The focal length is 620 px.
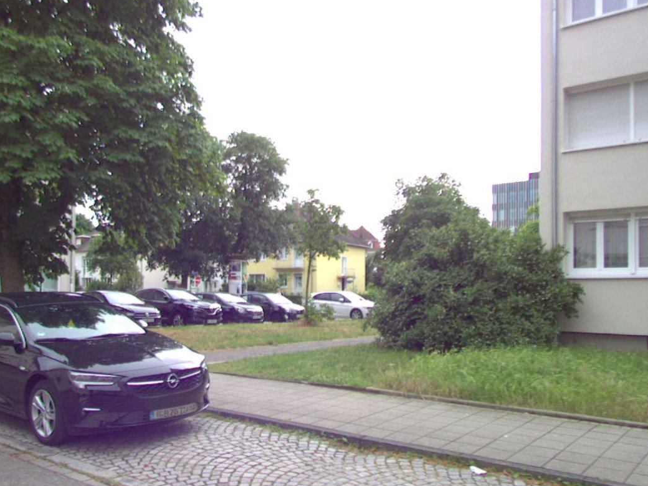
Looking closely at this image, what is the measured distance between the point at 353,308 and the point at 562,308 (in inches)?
719

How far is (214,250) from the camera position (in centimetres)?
4788

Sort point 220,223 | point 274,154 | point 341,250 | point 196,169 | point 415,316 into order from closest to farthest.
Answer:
point 415,316
point 196,169
point 341,250
point 220,223
point 274,154

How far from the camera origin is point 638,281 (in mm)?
13662

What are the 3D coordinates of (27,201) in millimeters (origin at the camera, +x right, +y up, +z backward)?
(-9032, 1248, -18168)

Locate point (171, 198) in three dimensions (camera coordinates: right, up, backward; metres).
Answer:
(-4.43, 1.26, -17.72)

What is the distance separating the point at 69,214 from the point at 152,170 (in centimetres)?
268

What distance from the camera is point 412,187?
1288 inches

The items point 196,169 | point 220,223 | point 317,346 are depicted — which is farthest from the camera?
point 220,223

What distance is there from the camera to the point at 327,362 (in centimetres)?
1116

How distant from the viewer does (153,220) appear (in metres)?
16.3

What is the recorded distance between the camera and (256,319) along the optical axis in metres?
24.4

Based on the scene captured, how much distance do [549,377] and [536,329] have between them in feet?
16.0

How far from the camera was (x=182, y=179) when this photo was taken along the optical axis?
18.0 m

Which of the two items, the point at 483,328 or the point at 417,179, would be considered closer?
the point at 483,328

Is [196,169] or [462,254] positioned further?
[196,169]

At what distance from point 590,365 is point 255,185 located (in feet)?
139

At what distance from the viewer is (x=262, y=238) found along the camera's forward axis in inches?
1887

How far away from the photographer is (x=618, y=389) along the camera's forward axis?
7322mm

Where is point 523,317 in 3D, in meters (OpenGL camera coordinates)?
(3.98, -1.47, -12.99)

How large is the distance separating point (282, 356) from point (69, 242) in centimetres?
852

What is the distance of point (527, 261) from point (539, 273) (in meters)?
0.40

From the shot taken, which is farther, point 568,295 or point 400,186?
point 400,186
